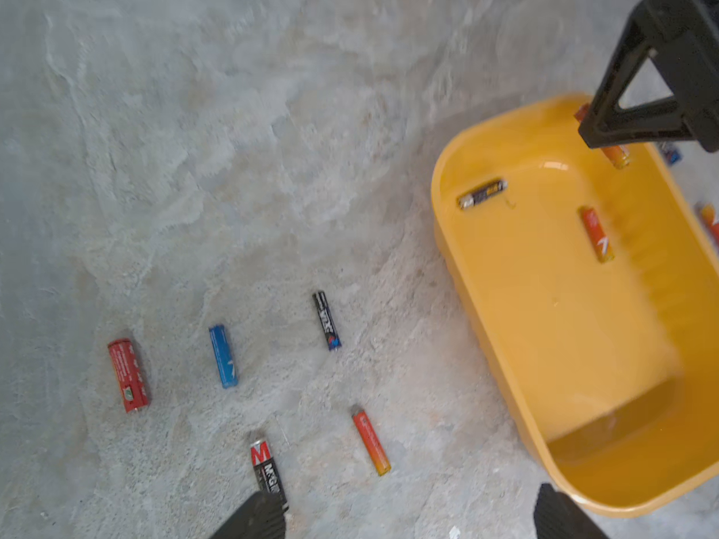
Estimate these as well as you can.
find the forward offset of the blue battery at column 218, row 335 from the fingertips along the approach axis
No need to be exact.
16 centimetres.
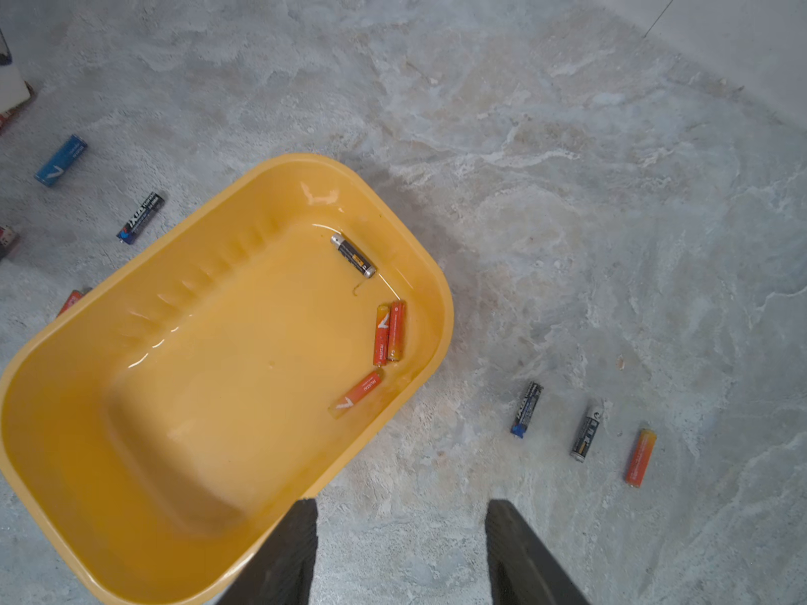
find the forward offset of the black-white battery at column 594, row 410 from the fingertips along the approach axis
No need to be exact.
15 centimetres.
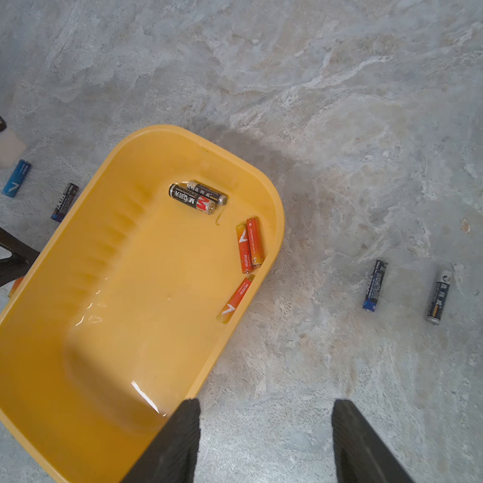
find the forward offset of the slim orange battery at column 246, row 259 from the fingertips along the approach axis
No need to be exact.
16 centimetres.
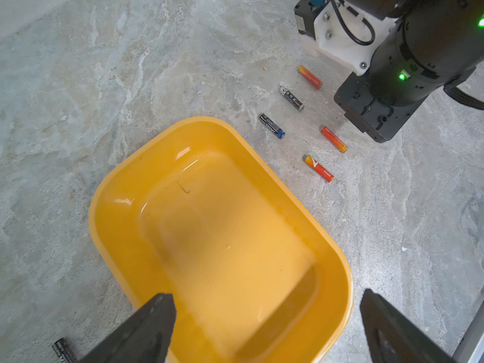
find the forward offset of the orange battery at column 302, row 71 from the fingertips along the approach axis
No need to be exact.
29 centimetres.
